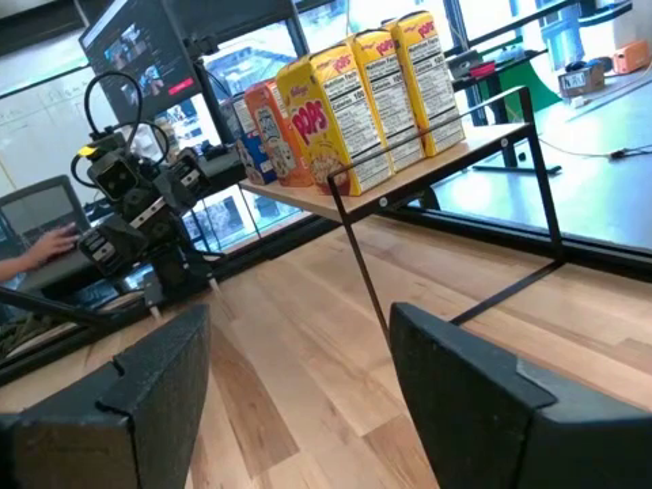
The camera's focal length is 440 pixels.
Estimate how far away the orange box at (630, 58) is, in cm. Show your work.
True span ~ 25.7 cm
Edges: (615, 66), (649, 49)
Span in the image = sqrt((649 - 615)**2 + (66 - 49)**2) = 38 px
Distance from the camera = focal length * true span / span in the image = 440 * 25.7 / 38 = 297.6 cm
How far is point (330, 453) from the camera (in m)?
0.331
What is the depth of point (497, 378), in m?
0.066
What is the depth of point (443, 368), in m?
0.079
